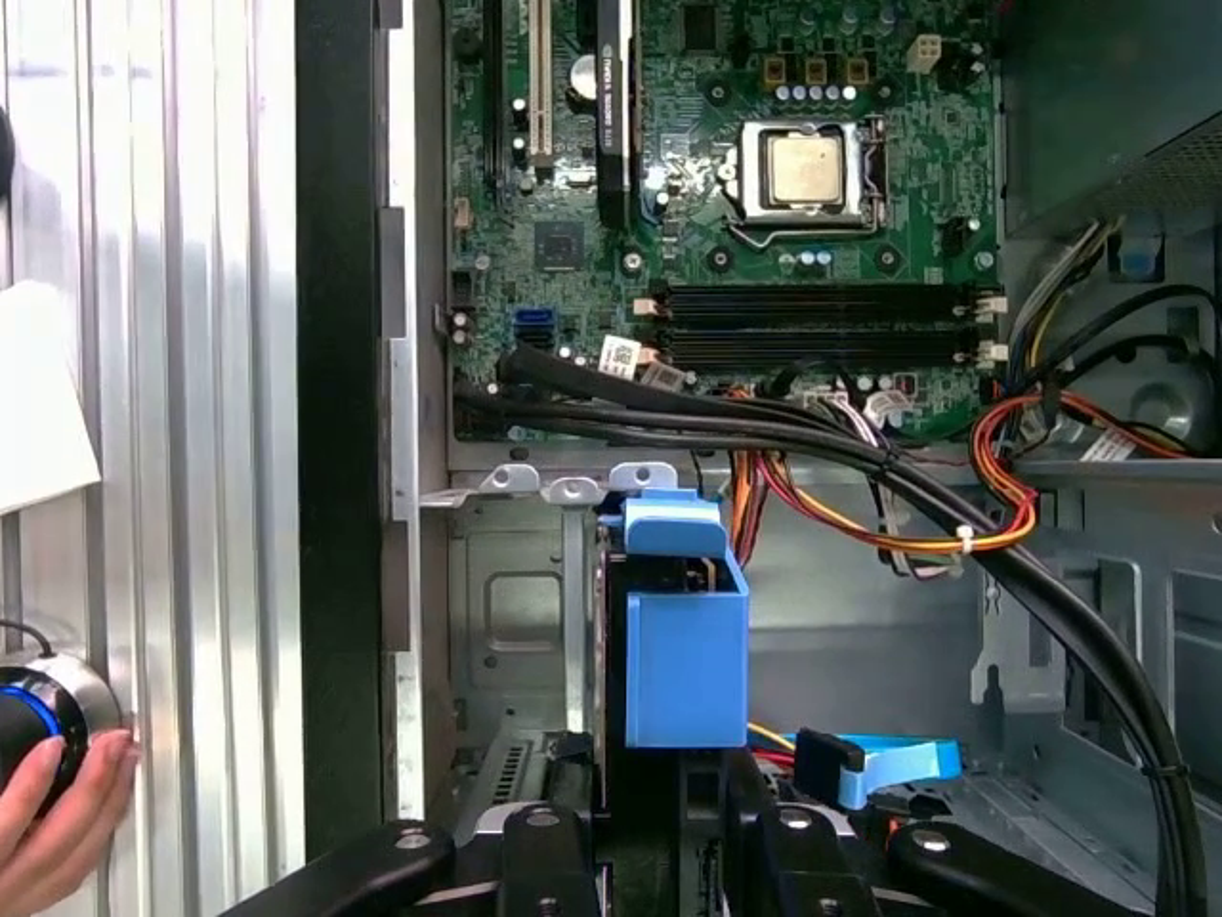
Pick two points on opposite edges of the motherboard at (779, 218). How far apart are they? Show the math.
Physical size ≈ 24.2 cm
Edge pixels: (451, 218), (995, 218)
Size in pixels = 995 - 451 = 544 px
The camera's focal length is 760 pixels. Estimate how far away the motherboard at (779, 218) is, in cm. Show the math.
Distance from the camera = focal length * physical size / size in pixels = 760 * 24.2 / 544 = 33.8 cm
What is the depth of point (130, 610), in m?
0.348
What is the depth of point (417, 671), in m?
0.184
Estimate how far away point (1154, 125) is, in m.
0.251
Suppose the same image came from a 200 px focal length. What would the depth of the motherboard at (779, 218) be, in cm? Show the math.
Distance from the camera = focal length * physical size / size in pixels = 200 * 24.2 / 544 = 8.9 cm
